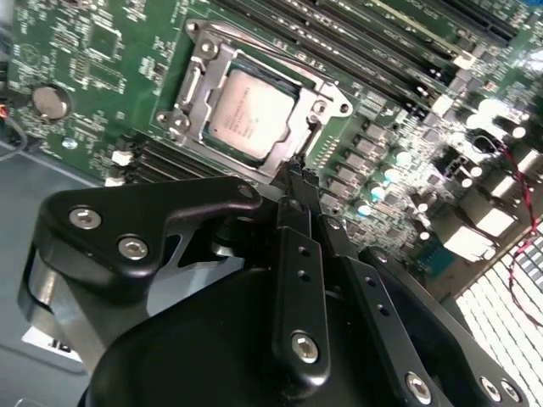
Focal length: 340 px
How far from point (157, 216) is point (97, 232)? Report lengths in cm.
Approximately 1.5 cm.
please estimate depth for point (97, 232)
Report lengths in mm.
Approximately 71 mm.
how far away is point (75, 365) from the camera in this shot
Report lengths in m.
Approximately 0.138 m.
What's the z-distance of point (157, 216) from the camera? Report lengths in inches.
Approximately 3.3 in.
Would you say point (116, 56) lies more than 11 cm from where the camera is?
Yes.
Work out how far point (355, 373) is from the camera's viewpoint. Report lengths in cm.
Approximately 7.0 cm.
